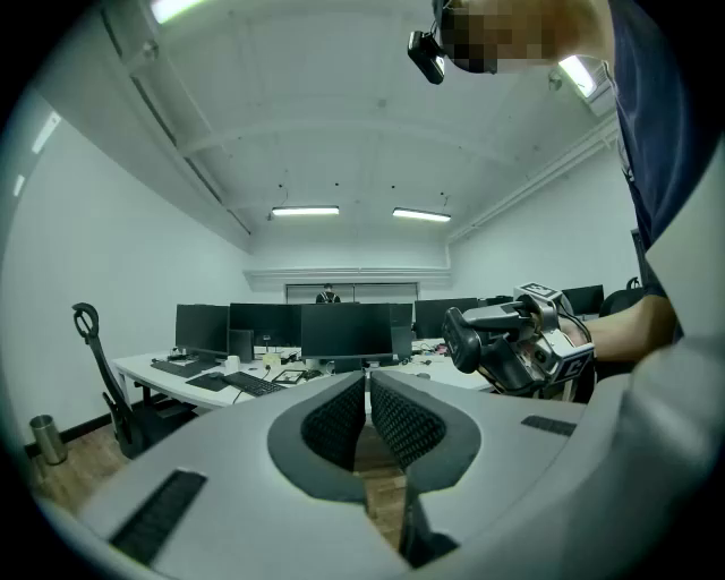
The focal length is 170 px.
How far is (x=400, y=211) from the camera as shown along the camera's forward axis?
113.83 inches

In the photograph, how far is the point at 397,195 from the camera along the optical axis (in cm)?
322.3

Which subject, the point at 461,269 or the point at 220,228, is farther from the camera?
the point at 461,269

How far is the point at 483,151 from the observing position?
1.952m

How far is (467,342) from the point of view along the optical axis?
0.634 feet

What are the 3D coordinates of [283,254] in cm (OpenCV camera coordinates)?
(-192.0, -84.5, 386.8)

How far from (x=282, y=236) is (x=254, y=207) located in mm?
954

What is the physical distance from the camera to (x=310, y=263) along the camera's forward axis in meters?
3.886

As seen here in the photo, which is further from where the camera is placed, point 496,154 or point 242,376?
point 496,154

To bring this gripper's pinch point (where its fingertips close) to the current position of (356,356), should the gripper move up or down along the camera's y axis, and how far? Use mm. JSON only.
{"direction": "down", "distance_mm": 334}

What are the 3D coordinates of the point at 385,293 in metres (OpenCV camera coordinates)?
(0.584, 0.124, 4.442)

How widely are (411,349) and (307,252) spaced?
3436mm

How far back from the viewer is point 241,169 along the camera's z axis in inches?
87.34

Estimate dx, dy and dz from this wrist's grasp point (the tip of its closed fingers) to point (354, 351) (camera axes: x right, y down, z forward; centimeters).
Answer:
(-6.2, 30.9, 84.4)

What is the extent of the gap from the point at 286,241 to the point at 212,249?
5.725ft

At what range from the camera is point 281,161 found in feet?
7.396

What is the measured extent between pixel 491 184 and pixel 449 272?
227.6 centimetres

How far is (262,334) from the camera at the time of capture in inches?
52.55

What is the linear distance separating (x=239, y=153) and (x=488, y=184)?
447.6cm

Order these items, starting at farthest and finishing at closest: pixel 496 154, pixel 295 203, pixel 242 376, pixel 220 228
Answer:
1. pixel 295 203
2. pixel 220 228
3. pixel 496 154
4. pixel 242 376

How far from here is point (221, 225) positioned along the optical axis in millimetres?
2690

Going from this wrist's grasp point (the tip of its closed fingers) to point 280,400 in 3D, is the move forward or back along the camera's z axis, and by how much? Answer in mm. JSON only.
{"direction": "back", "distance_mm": 42}

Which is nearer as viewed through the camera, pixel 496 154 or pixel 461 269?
pixel 496 154

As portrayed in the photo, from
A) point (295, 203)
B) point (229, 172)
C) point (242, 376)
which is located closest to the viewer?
point (242, 376)

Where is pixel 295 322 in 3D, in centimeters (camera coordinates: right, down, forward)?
(-60.4, 29.3, 144.0)

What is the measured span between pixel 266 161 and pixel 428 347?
138.18 inches

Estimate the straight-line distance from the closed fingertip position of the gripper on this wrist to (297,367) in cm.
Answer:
118.8
